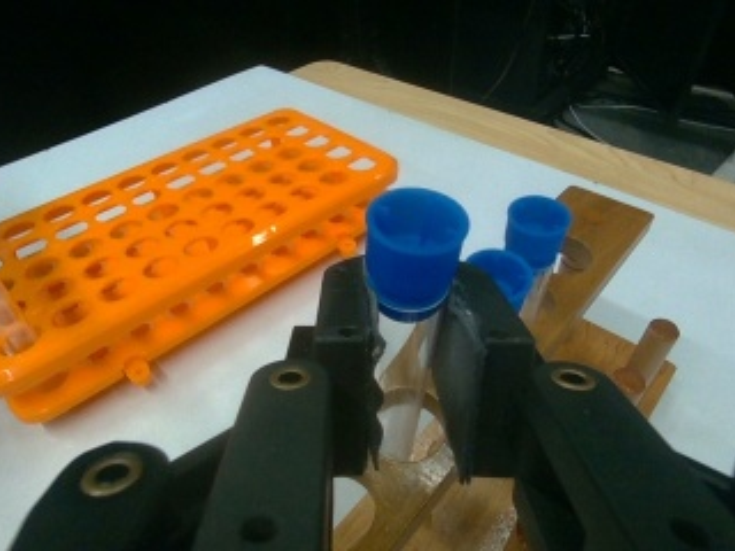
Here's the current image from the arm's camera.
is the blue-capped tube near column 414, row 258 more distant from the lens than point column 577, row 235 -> no
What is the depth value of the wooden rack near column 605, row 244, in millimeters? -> about 186 millimeters
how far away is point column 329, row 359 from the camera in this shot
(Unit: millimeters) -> about 72 millimeters
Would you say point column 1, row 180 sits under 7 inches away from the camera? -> no
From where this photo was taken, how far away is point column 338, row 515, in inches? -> about 7.8 inches
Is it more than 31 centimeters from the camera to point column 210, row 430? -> no
